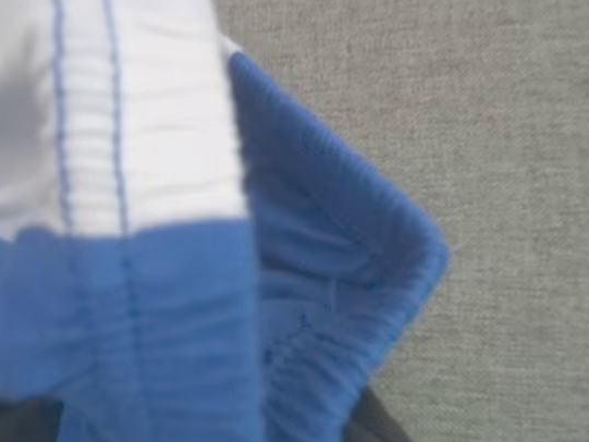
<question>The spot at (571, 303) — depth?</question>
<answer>12.8 centimeters.</answer>
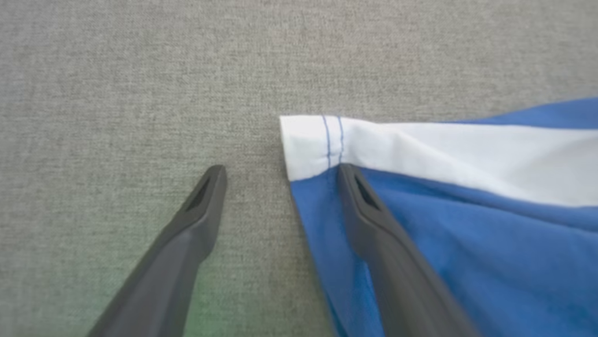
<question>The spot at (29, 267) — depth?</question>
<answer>8.7 centimeters.</answer>
